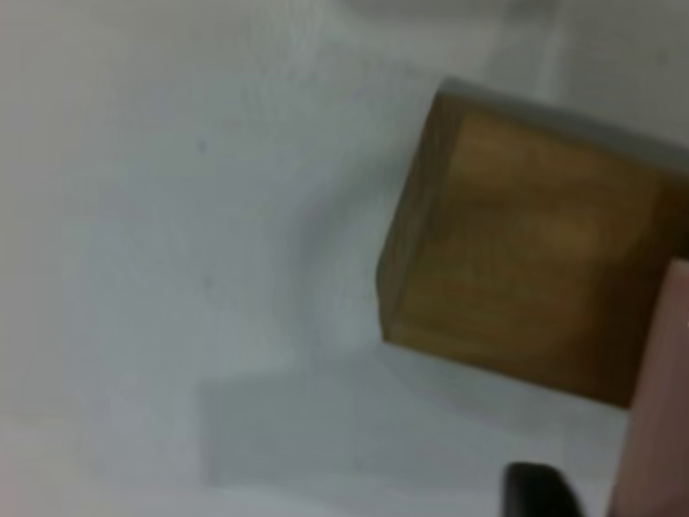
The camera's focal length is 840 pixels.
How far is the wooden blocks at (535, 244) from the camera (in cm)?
10.7
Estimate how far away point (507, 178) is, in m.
0.11
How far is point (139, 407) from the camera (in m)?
0.15
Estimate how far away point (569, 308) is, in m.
0.10
